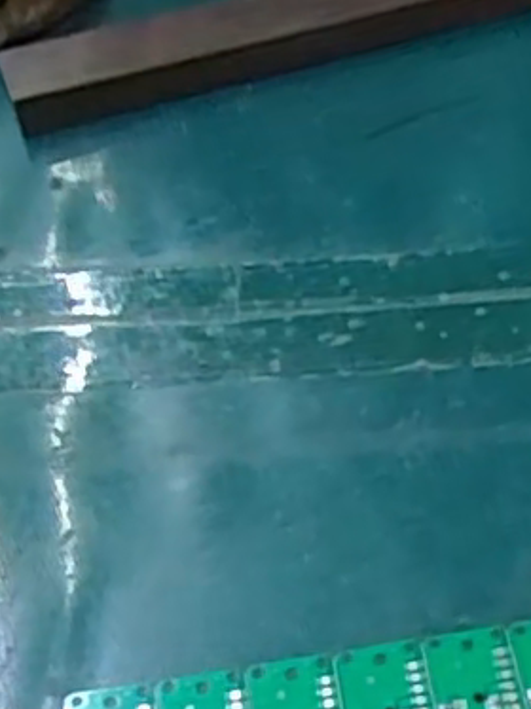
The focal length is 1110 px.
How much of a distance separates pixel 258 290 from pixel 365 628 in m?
0.124

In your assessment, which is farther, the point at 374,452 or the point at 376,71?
the point at 376,71

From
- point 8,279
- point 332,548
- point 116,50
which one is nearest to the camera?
point 332,548

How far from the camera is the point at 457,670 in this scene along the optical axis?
25.7 cm

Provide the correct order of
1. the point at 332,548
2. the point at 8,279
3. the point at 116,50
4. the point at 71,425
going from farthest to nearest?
the point at 116,50 → the point at 8,279 → the point at 71,425 → the point at 332,548

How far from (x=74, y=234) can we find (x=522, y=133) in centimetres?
16.1

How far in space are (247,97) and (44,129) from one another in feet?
0.237

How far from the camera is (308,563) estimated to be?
0.294 m

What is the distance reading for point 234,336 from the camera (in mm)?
347

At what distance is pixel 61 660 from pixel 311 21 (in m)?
0.258

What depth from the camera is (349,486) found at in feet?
1.009

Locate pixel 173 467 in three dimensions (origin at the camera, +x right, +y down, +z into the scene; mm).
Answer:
(-26, 32, 317)

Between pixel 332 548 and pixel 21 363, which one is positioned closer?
pixel 332 548

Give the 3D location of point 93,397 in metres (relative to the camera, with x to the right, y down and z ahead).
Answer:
(-0.050, 0.013, 0.334)

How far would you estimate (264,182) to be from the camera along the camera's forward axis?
0.389 m

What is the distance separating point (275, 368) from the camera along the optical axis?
13.28 inches

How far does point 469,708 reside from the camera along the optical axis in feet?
0.822

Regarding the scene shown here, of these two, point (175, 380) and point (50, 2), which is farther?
point (50, 2)

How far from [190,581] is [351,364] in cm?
8.5

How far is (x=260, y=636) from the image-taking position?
280 millimetres

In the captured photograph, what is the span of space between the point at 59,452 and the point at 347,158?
14.9 centimetres

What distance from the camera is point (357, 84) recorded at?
429mm

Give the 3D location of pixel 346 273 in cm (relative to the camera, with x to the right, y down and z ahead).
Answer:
(2.6, -2.5, 36.2)
